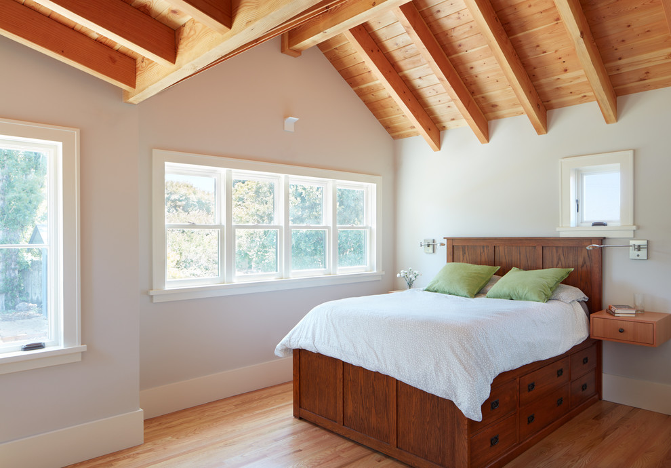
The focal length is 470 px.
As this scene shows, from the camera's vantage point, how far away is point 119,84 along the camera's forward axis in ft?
9.14

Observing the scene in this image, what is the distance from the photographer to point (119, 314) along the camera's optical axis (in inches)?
119

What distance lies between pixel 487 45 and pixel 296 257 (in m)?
2.55

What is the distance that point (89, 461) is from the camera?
2.83m

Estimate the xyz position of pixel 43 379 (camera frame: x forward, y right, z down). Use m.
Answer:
(2.71, -1.68, 0.84)

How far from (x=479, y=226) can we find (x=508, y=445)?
2373 mm

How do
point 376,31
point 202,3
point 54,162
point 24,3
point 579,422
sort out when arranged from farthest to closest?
point 376,31 → point 579,422 → point 54,162 → point 24,3 → point 202,3

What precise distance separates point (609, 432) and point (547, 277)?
116cm

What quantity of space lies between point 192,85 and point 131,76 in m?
1.02

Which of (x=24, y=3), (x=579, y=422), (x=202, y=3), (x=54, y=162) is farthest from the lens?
(x=579, y=422)

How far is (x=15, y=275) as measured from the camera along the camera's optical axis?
8.88 ft

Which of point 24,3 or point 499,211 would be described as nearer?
point 24,3

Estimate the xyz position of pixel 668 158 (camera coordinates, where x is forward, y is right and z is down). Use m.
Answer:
(3.62, 2.56, -0.58)

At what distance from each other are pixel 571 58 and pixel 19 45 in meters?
3.82

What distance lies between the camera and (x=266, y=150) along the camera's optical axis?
429 cm

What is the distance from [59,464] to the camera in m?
2.74

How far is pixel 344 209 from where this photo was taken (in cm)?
512

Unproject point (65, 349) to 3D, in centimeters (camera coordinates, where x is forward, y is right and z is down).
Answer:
(275, -158, 68)

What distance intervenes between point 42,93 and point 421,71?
3.13m

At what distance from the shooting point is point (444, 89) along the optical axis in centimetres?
454

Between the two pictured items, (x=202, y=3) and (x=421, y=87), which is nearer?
(x=202, y=3)

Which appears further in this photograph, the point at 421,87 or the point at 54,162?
the point at 421,87

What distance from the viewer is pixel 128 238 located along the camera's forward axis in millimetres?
3057
